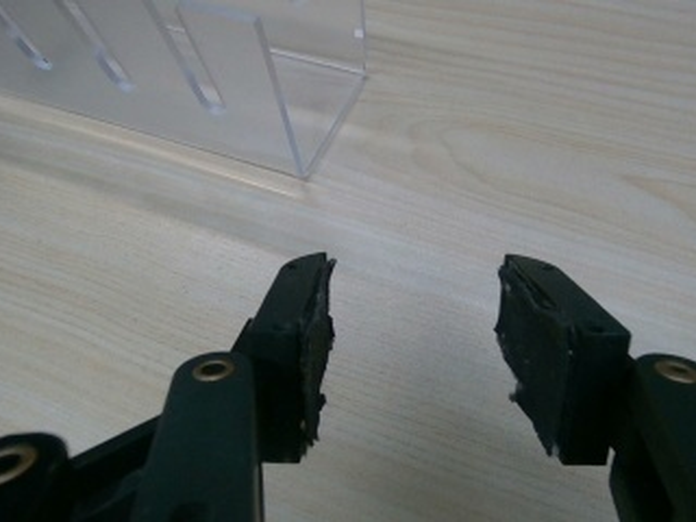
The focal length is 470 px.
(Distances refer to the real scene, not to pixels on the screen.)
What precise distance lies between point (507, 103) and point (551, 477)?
0.143 m

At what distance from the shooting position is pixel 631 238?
0.521ft

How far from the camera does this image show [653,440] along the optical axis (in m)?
0.057

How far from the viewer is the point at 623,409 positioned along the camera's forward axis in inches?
2.70

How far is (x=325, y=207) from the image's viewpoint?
0.579ft

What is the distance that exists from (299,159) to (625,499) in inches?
5.47

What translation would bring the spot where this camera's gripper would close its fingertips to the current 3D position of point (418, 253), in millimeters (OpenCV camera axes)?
(10, -9, 52)

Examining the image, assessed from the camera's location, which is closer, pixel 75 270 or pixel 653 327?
pixel 653 327

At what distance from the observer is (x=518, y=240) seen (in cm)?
16.3

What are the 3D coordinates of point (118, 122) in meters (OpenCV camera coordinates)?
(-0.095, -0.057, 0.201)

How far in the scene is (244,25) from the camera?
12.4 cm

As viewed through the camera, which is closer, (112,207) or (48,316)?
(48,316)

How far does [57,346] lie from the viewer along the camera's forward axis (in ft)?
0.523

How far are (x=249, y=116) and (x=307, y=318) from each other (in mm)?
100

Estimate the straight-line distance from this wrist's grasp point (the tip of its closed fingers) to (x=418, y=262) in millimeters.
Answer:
52

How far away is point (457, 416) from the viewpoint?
0.136 metres

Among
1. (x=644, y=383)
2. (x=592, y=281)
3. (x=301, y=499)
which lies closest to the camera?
(x=644, y=383)

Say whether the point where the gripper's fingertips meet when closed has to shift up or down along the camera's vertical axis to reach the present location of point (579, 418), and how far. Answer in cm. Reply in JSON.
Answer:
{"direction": "down", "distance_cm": 1.8}

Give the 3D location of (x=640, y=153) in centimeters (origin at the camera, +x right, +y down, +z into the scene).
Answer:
(11.3, -4.2, 17.6)

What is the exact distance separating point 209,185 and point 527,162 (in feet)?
0.404

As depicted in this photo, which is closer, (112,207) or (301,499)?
(301,499)

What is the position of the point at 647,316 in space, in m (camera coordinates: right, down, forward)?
(0.095, 0.018, 0.145)

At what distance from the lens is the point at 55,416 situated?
0.148m

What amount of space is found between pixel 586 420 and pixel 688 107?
0.176 meters

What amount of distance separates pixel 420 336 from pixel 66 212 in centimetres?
14.3

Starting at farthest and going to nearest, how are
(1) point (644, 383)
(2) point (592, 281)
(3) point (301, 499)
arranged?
1. (2) point (592, 281)
2. (3) point (301, 499)
3. (1) point (644, 383)

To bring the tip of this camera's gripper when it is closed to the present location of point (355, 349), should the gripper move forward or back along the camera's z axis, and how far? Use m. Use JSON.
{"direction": "forward", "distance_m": 0.037}
